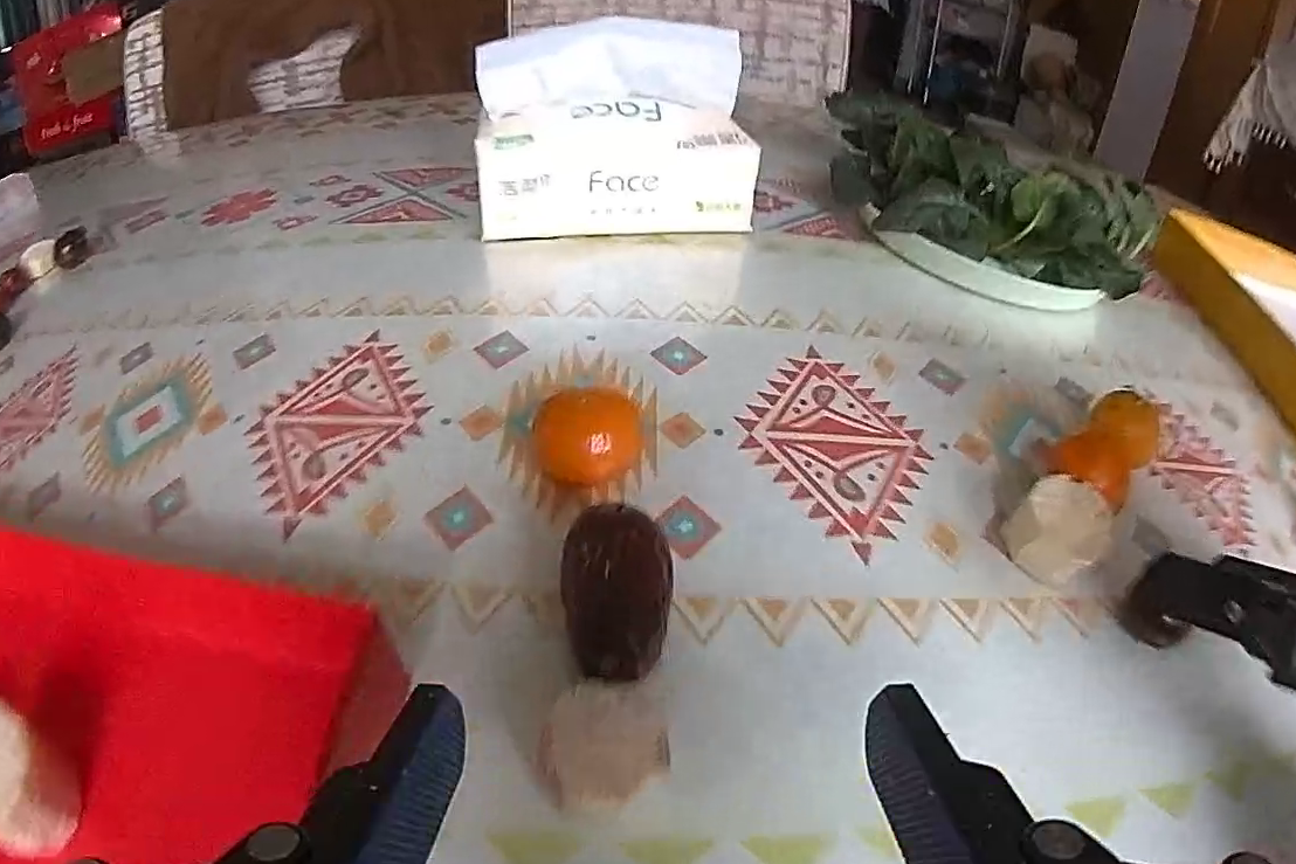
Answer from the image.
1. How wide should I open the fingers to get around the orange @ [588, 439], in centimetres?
Maybe 3.2 cm.
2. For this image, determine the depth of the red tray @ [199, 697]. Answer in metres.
Roughly 0.160 m.
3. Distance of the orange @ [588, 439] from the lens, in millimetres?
Approximately 208 mm.
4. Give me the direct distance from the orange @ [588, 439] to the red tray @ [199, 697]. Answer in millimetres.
About 134 mm.
